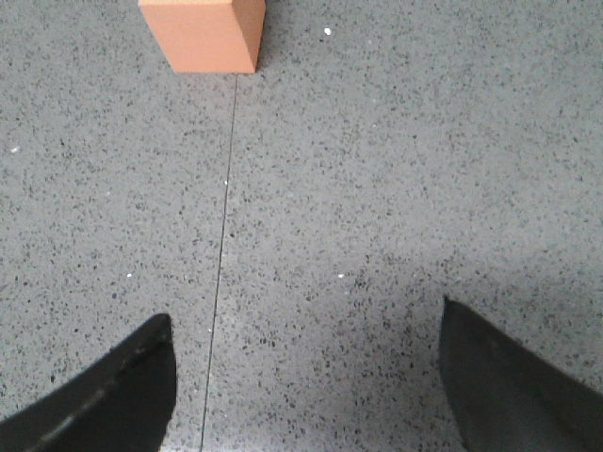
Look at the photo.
Check whether the distance from the camera to the orange cube at (200, 32) exceeds 70 centimeters.
nope
Work out how far pixel (19, 138) is from the camera's viewpoint.
33.1 centimeters
Find the depth of pixel (55, 175).
31.6 centimeters
What is the depth value of pixel (116, 93)?
33.8 centimeters
